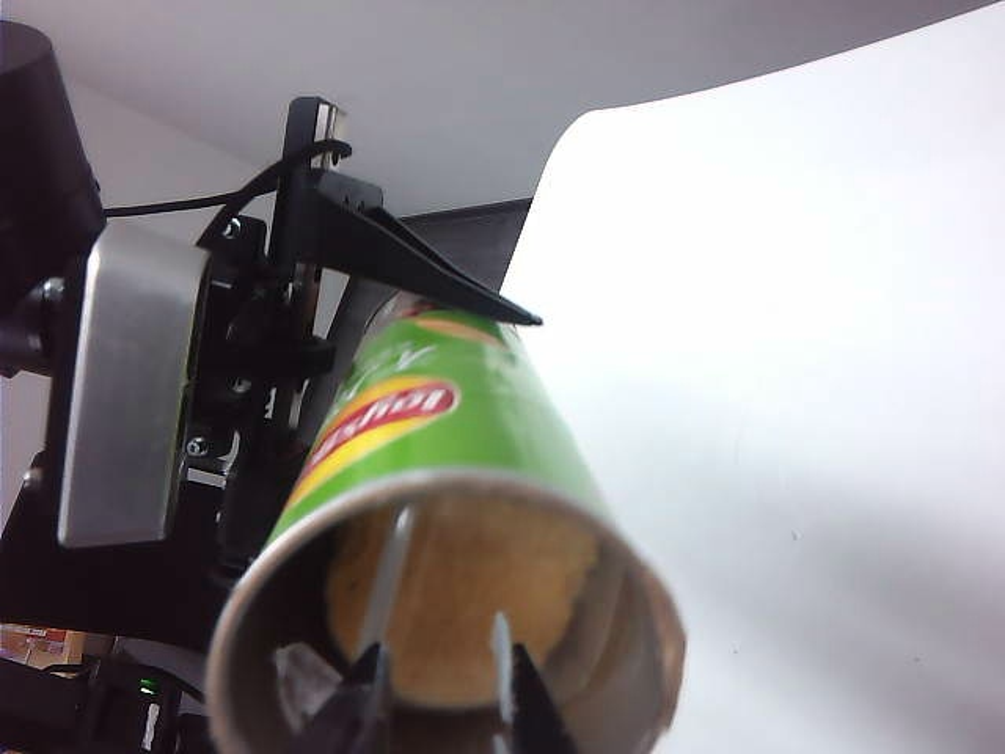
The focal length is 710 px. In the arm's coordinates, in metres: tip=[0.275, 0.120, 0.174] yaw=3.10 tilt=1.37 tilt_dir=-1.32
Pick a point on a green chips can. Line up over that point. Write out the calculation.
Green chips can: at (394, 589)
Spot straight below the gripper: (672, 709)
Gap right in the image ≈ -0.033 m
Gap up in the image ≈ 0.021 m
Image right, in the arm's axes = (cos(yaw), sin(yaw)) = (cos(3.10), sin(3.10)) = (-0.999, 0.042)
Image up, in the arm's axes = (-sin(yaw), cos(yaw)) = (-0.042, -0.999)
Move = gap right × image right + gap up × image up = -0.033 × (-0.999, 0.042) + 0.021 × (-0.042, -0.999) = (0.032, -0.022) m
Target = tip + move = (0.275, 0.120) + (0.032, -0.022) = (0.307, 0.098) m
Length of the move = √(0.032² + (-0.022)²) = 0.039 m
Lined up already (within 0.02 m)? 0.039 ≥ 0.02, so no
